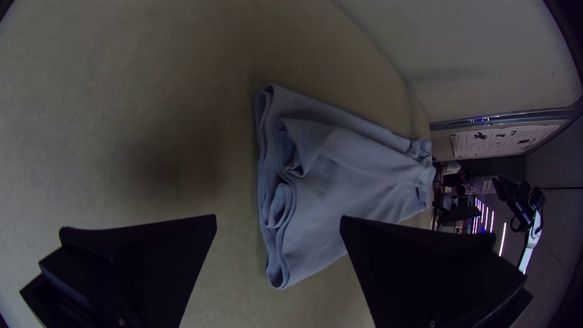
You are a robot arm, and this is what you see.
| the point at (304, 303) z distance from camera (meters) | 0.196 |
| the point at (177, 165) depth estimate (meters) | 0.129 |
| deeper object, the point at (388, 21) vs the point at (271, 183) | point at (388, 21) |
| farthest of the point at (309, 151) and the point at (428, 48) | point at (428, 48) |
| camera depth of the point at (263, 165) (meters) | 0.167 |
